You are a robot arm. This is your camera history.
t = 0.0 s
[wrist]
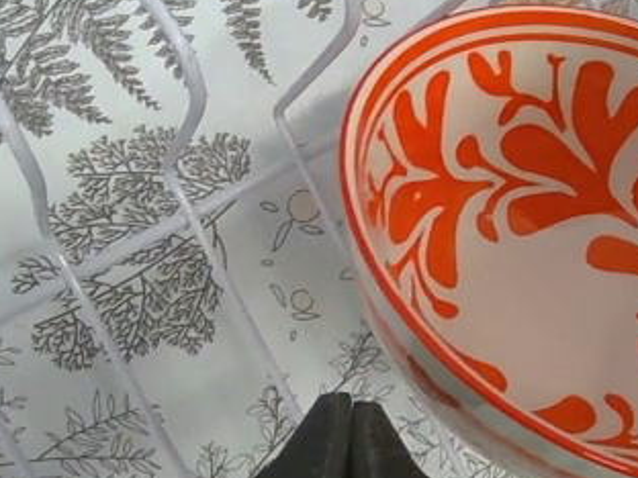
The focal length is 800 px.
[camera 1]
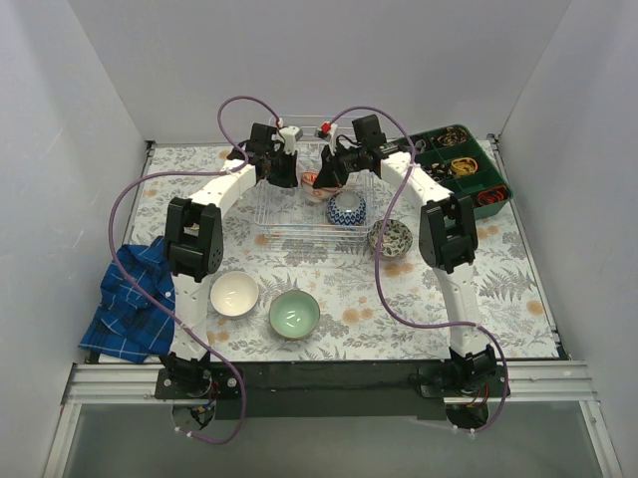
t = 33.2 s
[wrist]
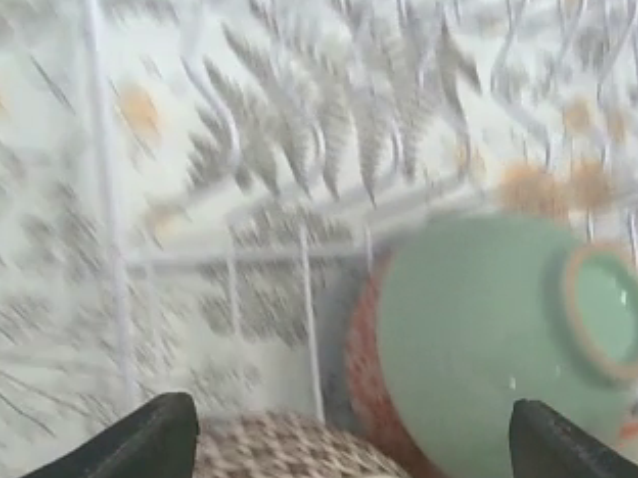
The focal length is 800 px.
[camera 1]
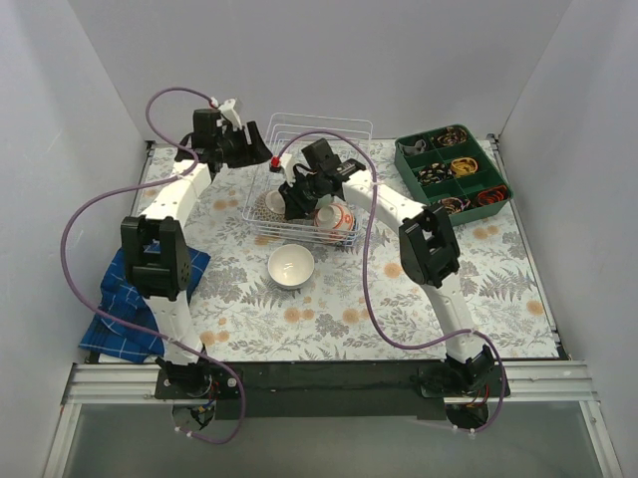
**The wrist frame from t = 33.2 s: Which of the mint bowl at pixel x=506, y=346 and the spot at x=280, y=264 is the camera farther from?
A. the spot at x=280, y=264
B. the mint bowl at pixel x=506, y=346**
A

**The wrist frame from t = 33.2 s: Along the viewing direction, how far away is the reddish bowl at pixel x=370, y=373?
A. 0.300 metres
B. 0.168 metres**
A

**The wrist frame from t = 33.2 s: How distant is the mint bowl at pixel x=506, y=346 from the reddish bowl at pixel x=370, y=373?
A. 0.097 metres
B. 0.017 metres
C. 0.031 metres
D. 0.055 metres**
D

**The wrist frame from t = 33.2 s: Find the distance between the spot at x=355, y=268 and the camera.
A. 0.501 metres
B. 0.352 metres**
B

